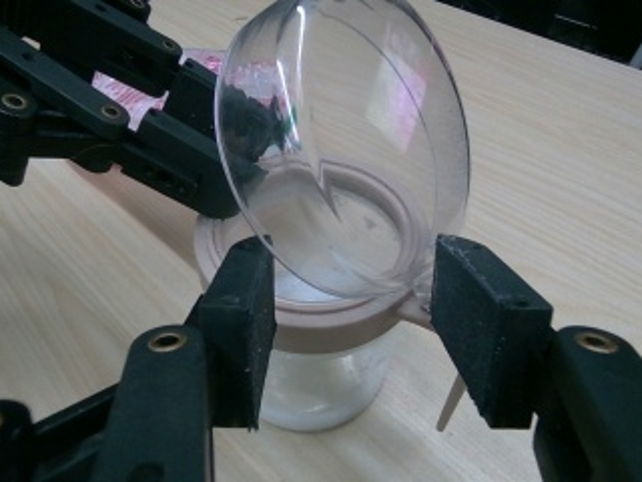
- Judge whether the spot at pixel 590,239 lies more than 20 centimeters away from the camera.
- Yes
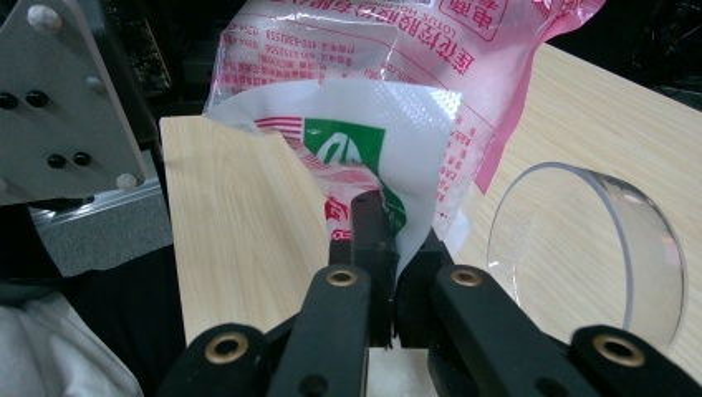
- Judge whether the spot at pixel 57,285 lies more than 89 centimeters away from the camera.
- No
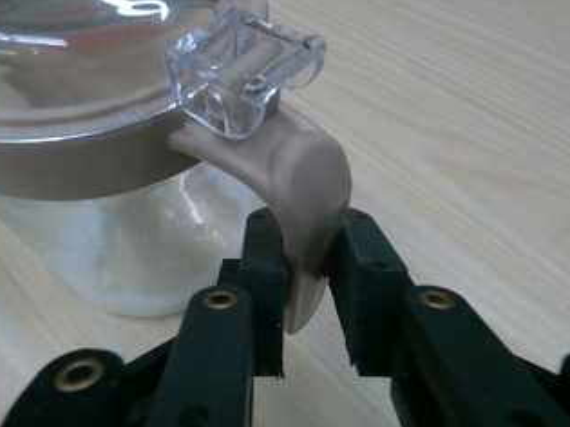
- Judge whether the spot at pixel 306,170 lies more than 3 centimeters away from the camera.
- Yes
